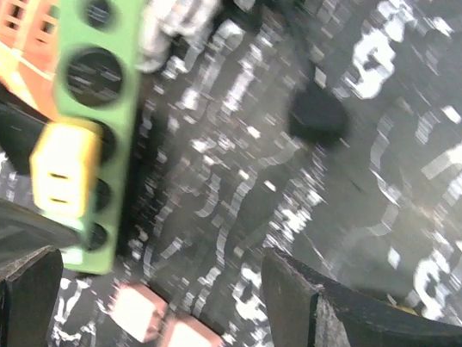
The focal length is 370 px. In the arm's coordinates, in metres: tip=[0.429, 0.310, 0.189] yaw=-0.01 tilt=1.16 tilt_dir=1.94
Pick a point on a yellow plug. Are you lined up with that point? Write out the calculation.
Yellow plug: pixel (64, 168)
Where the gripper would land if it went straight down: (311, 259)
Gap right in the picture ≈ -0.065 m
Gap up in the picture ≈ 0.046 m
Picture right, in the arm's axes = (cos(yaw), sin(yaw)) = (cos(-0.01), sin(-0.01)) = (1.000, -0.010)
Picture up, in the arm's axes = (-sin(yaw), cos(yaw)) = (0.010, 1.000)
Move = gap right × picture right + gap up × picture up = -0.065 × (1.000, -0.010) + 0.046 × (0.010, 1.000) = (-0.065, 0.047) m
Target = tip + move = (0.429, 0.310) + (-0.065, 0.047) = (0.364, 0.357) m
Distance to move = √((-0.065)² + 0.047²) = 0.080 m
Lined up (within 0.02 m)? 0.080 ≥ 0.02, so no
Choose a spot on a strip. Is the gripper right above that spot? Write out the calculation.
Strip: pixel (93, 112)
Where the gripper would land if it went straight down: (311, 259)
Gap right in the picture ≈ -0.070 m
Gap up in the picture ≈ 0.085 m
Picture right, in the arm's axes = (cos(yaw), sin(yaw)) = (cos(-0.01), sin(-0.01)) = (1.000, -0.010)
Picture up, in the arm's axes = (-sin(yaw), cos(yaw)) = (0.010, 1.000)
Move = gap right × picture right + gap up × picture up = -0.070 × (1.000, -0.010) + 0.085 × (0.010, 1.000) = (-0.069, 0.086) m
Target = tip + move = (0.429, 0.310) + (-0.069, 0.086) = (0.360, 0.396) m
Distance to move = √((-0.069)² + 0.086²) = 0.110 m
Lined up (within 0.02 m)? 0.110 ≥ 0.02, so no
